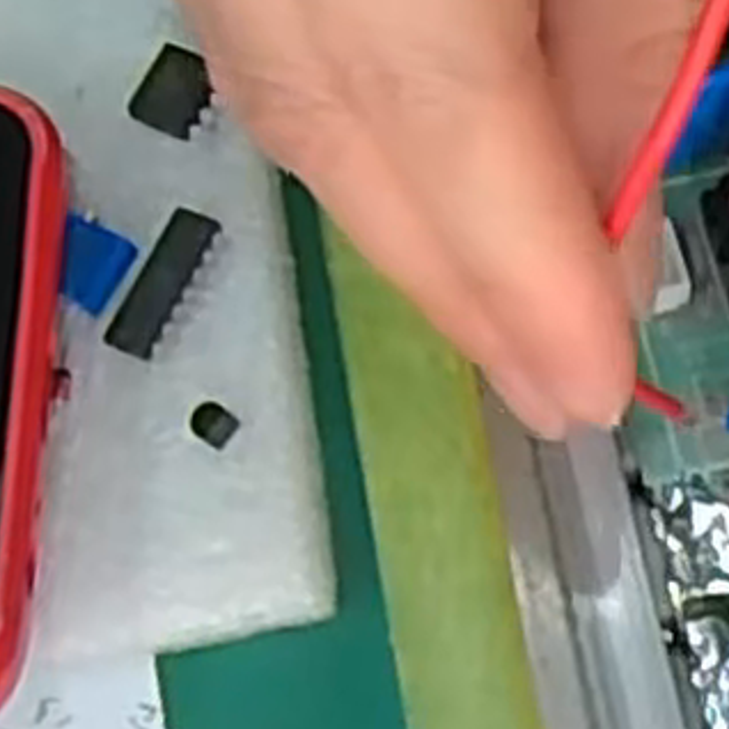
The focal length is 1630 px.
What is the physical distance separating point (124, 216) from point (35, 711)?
0.060m

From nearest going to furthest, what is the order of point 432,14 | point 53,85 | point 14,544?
point 432,14, point 14,544, point 53,85

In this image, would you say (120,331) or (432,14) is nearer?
(432,14)

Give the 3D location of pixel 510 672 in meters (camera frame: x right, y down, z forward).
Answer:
(0.016, 0.034, 0.186)

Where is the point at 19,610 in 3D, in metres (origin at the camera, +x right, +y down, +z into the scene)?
(-0.037, 0.026, 0.179)

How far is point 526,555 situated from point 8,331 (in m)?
0.066

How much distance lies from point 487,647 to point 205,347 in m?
0.048

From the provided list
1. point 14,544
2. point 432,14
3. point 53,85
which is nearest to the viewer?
point 432,14

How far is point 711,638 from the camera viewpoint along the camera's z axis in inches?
11.56

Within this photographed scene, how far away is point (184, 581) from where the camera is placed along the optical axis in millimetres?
190

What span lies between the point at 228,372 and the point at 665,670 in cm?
6.3

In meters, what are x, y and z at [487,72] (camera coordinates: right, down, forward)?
(0.010, -0.025, 0.136)

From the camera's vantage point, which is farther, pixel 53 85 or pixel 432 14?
pixel 53 85

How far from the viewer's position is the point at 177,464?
0.635 ft

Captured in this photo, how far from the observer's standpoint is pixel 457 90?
136 mm

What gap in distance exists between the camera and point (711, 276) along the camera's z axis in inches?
8.41

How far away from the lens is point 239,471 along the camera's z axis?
0.192 m

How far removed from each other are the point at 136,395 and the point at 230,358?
12mm

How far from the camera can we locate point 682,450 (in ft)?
0.689

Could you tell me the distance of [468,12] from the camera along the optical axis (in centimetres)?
13.4

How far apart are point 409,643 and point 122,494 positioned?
38 millimetres

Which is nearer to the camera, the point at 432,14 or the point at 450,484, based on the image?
the point at 432,14

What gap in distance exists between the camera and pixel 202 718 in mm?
195
